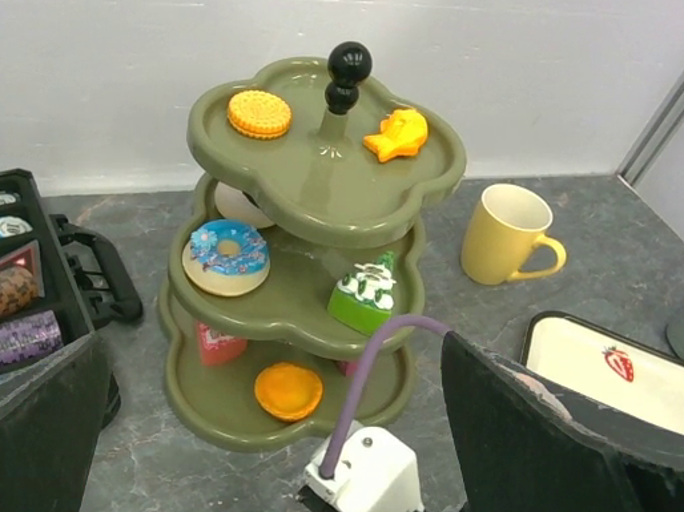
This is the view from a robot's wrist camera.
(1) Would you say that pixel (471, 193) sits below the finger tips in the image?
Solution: no
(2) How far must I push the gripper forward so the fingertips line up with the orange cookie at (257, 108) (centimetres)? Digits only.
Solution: 28.5
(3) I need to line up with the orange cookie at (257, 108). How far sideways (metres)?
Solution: left: 0.013
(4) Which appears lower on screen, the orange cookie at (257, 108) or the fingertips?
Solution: the fingertips
